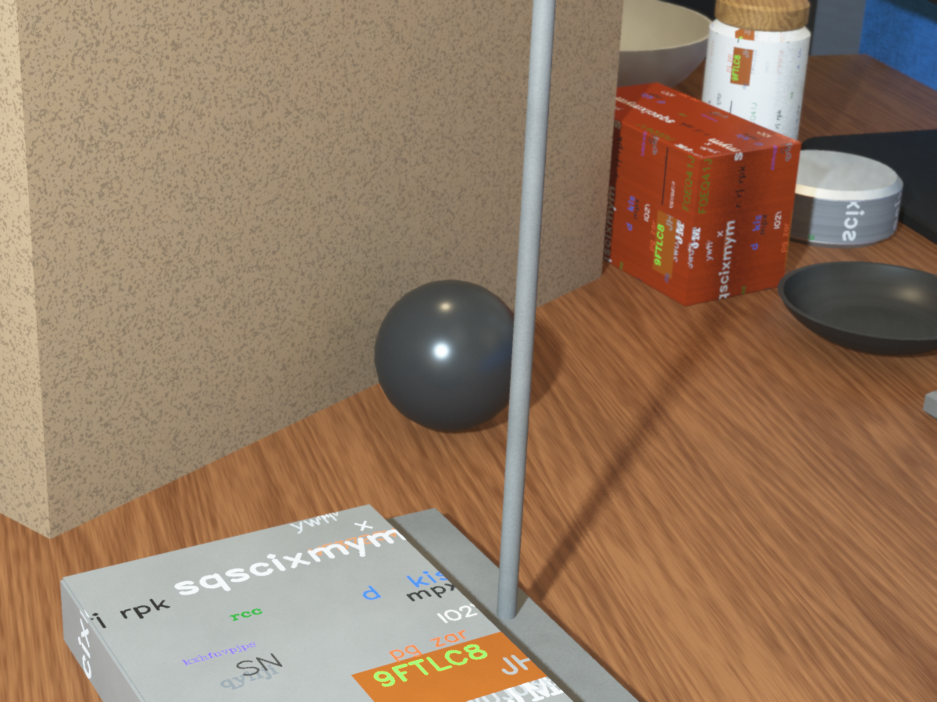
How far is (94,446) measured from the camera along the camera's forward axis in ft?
2.203

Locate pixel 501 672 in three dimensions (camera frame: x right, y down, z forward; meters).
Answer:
(0.011, 0.103, 0.555)

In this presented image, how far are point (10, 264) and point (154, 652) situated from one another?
16.1 cm

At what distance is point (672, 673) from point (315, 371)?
239 mm

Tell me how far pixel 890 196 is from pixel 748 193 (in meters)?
0.135

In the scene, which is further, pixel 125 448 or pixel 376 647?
pixel 125 448

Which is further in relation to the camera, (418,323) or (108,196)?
(418,323)

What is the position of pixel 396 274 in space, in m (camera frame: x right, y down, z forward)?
(-0.033, -0.035, 0.795)

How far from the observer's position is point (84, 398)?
0.660m

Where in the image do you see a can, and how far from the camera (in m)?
(844, 200), 0.985 m

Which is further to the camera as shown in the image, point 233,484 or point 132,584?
point 233,484

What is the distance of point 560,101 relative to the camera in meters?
0.862

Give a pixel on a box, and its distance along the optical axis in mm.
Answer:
[697,196], 885 mm

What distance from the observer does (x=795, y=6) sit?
1.039 metres

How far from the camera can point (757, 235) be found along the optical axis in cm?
91.7

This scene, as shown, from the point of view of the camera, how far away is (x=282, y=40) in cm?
69.0

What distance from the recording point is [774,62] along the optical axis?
1043 mm

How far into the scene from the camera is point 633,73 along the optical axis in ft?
3.917

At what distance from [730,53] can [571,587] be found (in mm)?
495
